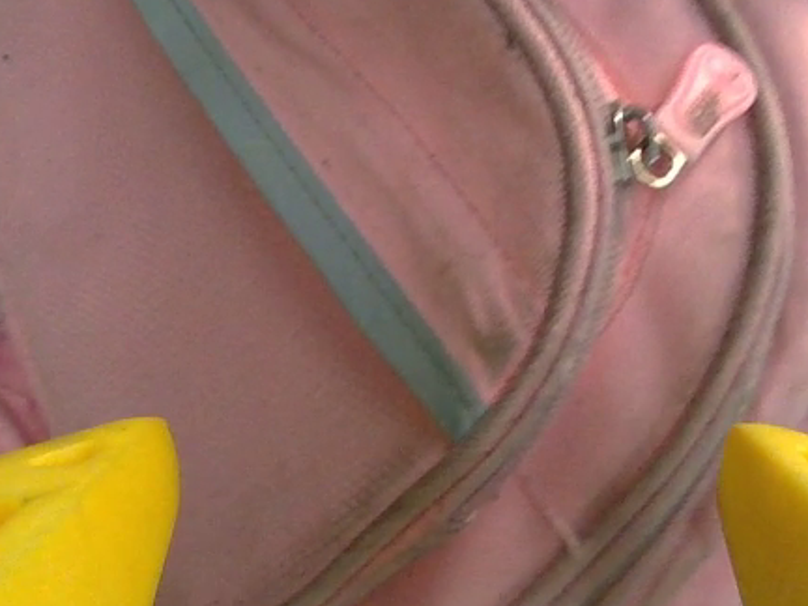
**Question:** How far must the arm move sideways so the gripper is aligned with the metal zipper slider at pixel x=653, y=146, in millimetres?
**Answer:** 39 mm right

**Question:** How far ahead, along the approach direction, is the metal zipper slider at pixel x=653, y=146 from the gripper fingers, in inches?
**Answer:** 2.3 in

